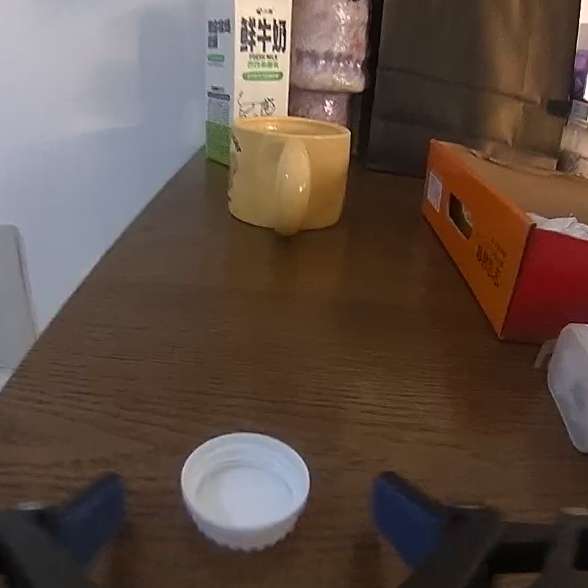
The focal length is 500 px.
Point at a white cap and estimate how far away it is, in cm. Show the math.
Position in the image: (245, 490)
Opposite edges: (185, 460), (298, 517)
Apparent span = sqrt((298 - 185)^2 + (517 - 460)^2) = 127 px
True span: about 4.2 cm
Distance = focal length * true span / apparent span = 500 * 4.2 / 127 = 16.5 cm
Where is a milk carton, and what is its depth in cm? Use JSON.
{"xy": [247, 60], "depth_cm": 46.4}
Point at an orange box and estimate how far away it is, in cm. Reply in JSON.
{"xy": [475, 231], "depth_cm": 30.2}
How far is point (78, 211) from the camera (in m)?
0.77
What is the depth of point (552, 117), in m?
0.49
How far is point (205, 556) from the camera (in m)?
0.15
